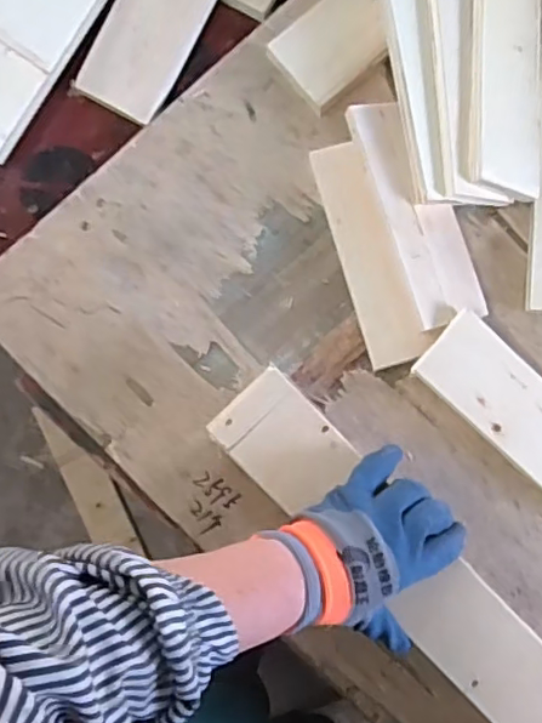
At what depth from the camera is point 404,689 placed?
1.837ft

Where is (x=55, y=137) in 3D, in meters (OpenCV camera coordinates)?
(-0.182, -0.189, 0.643)

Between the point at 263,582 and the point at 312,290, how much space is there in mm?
283

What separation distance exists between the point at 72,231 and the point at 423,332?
0.310 m

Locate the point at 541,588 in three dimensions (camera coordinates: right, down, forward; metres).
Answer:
(0.236, 0.199, 0.563)

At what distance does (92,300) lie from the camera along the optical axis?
24.15 inches

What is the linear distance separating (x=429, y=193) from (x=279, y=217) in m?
0.131

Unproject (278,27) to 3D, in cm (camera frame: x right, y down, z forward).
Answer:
(0.9, -28.8, 63.9)

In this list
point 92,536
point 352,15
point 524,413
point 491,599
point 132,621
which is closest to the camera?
point 132,621

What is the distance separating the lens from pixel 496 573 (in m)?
0.568

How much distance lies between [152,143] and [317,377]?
0.246m

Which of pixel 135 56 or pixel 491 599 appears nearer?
pixel 491 599

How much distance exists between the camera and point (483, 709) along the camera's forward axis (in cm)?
48.2

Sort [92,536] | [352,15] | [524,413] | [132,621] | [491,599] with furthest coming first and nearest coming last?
[92,536]
[352,15]
[524,413]
[491,599]
[132,621]

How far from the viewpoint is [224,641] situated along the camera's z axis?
38.2 centimetres

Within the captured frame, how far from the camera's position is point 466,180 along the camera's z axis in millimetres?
576

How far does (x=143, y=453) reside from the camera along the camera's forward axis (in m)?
0.598

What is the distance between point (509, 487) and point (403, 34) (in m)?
0.392

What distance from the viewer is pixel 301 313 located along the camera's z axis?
609 millimetres

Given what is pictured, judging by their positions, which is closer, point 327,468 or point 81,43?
point 327,468

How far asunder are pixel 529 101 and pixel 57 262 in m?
0.433

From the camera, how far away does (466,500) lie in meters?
0.577
